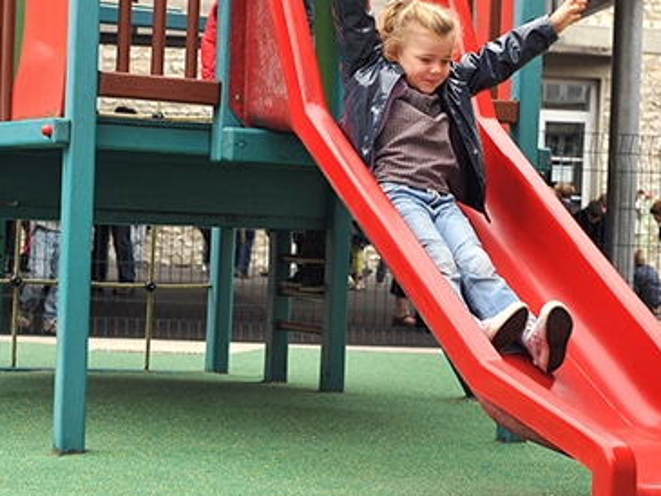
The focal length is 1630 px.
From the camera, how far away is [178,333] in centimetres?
1287

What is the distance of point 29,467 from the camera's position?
521cm

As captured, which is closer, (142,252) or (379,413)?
(379,413)

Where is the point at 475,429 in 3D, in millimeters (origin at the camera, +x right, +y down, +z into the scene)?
(602, 756, 6737)

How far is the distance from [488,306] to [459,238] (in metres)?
0.32

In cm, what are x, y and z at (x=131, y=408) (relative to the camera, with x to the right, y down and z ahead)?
(-87, 70, 712)

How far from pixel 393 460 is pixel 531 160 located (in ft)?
4.78

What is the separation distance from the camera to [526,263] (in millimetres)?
5340

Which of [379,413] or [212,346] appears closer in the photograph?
[379,413]

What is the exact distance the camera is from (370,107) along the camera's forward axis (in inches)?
212

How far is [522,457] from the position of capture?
5.91 meters

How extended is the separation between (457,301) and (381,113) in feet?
3.59

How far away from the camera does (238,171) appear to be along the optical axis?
7.45 meters

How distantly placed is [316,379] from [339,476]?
3.94 m

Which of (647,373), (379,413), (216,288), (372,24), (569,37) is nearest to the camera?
(647,373)

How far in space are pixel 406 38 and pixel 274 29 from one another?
51cm

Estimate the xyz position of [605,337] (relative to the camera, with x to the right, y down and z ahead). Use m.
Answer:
(0.84, 0.27, 4.94)

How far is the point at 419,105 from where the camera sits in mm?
5451

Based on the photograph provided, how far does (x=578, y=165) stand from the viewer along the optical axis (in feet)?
64.9

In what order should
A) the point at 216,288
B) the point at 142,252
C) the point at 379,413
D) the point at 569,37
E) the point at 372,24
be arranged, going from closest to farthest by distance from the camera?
1. the point at 372,24
2. the point at 379,413
3. the point at 216,288
4. the point at 142,252
5. the point at 569,37

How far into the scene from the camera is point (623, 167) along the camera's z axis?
17.6 m

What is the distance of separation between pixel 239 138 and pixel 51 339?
571 centimetres
